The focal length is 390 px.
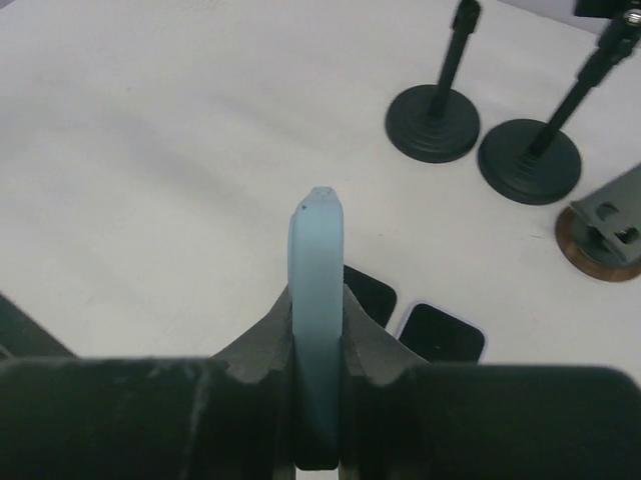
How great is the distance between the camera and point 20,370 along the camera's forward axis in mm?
34

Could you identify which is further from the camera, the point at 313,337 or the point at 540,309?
the point at 540,309

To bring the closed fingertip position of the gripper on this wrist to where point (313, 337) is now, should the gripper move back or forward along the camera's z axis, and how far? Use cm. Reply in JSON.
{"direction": "back", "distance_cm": 5.5}

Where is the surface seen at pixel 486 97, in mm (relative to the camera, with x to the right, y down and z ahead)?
(208, -187, 491)

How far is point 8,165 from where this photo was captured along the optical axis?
1.484 feet

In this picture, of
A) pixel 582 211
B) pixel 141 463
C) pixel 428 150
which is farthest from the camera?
pixel 428 150

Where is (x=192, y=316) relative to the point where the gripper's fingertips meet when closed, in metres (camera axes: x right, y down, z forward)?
(-0.120, 0.050, 0.220)

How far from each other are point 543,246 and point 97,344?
1.461 ft

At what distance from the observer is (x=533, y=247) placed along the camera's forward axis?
39.7 centimetres

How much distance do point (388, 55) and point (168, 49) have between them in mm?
304

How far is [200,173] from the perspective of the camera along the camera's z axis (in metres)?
0.44

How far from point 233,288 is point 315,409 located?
0.30 m

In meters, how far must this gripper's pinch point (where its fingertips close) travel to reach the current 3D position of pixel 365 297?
0.22

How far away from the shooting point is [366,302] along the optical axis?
365 millimetres

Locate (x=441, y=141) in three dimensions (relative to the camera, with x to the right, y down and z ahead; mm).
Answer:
(135, -118, 441)

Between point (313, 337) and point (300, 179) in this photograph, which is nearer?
point (313, 337)

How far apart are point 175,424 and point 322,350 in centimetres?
6.4

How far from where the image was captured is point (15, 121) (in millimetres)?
484

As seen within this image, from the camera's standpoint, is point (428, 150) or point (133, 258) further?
point (428, 150)

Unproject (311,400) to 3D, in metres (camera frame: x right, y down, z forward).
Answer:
(-0.002, 0.037, 0.094)

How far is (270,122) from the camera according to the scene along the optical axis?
0.48 metres

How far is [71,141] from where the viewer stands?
467mm

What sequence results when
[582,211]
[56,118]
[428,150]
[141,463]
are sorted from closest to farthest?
[141,463] → [582,211] → [428,150] → [56,118]

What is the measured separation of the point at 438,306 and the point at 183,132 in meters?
0.35

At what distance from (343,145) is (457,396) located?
17.57 inches

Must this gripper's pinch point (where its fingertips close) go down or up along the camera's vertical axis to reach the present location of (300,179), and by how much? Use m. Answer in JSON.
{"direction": "up", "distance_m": 0.092}

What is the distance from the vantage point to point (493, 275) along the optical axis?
0.38 metres
